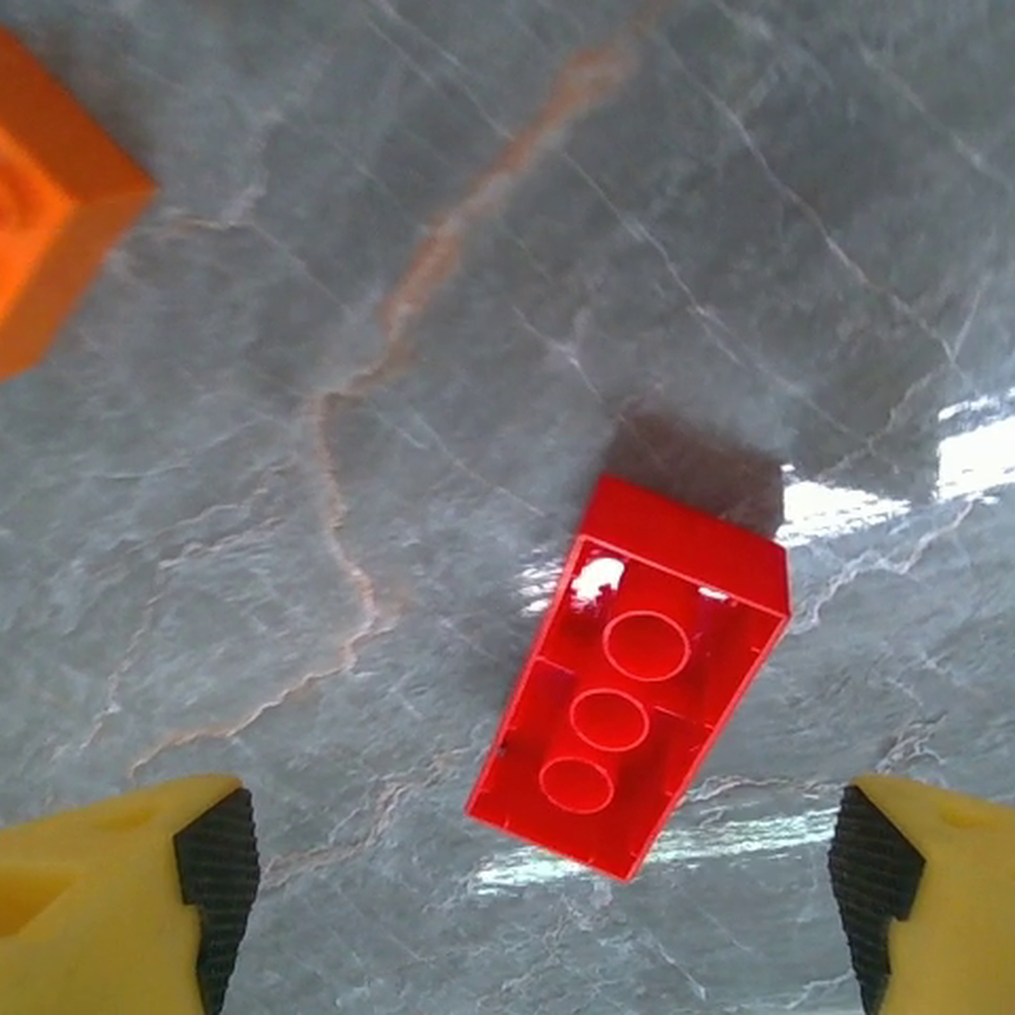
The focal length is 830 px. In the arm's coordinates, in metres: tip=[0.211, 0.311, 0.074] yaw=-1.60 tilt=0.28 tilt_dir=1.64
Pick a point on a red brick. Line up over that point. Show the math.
Red brick: pixel (626, 677)
Where the gripper would land: (608, 628)
Error right in the image ≈ 0.003 m
Error up in the image ≈ -0.009 m
Image right, in the arm's axes = (cos(yaw), sin(yaw)) = (cos(-1.60), sin(-1.60)) = (-0.029, -1.000)
Image up, in the arm's axes = (-sin(yaw), cos(yaw)) = (1.000, -0.029)
Move = error right × image right + error up × image up = 0.003 × (-0.029, -1.000) + (-0.009) × (1.000, -0.029) = (-0.009, -0.003) m
Target = tip + move = (0.211, 0.311) + (-0.009, -0.003) = (0.202, 0.308) m
Length of the move = √((-0.009)² + (-0.003)²) = 0.009 m
Lined up to begin with (within 0.02 m)? 0.009 < 0.02, so yes
